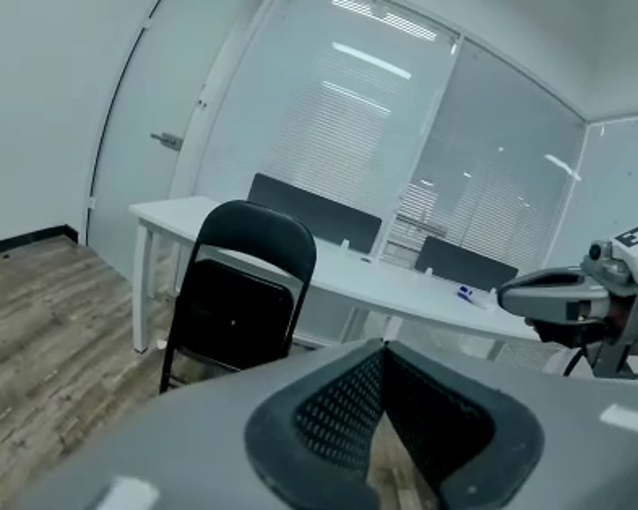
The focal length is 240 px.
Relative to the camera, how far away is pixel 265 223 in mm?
891

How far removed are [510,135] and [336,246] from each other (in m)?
1.378

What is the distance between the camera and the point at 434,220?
137.2cm

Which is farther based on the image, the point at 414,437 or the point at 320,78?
the point at 320,78

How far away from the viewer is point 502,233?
1.346 metres

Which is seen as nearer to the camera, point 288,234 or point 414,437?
point 414,437

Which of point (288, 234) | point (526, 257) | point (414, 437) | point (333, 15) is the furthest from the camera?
point (526, 257)

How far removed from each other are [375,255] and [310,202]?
502mm

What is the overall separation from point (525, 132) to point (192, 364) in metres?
2.473

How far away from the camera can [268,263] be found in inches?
35.81

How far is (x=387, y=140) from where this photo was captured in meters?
1.273

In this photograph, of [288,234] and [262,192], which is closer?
[288,234]

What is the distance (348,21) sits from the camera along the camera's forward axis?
109.0 cm

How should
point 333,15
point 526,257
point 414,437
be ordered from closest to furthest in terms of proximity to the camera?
point 414,437 < point 333,15 < point 526,257

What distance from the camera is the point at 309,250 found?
2.917ft

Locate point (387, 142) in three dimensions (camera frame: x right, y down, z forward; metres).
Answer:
(0.375, -0.656, 1.275)

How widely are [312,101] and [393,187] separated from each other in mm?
695

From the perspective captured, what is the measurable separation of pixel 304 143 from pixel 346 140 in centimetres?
24.3

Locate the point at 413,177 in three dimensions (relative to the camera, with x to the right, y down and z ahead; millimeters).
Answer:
(547, -458, 1318)

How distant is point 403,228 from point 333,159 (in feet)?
1.915

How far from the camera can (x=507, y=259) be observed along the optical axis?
1390mm

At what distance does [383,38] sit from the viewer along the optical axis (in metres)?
1.096

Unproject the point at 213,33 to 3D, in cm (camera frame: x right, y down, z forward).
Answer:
(-75.2, -133.5, 117.8)
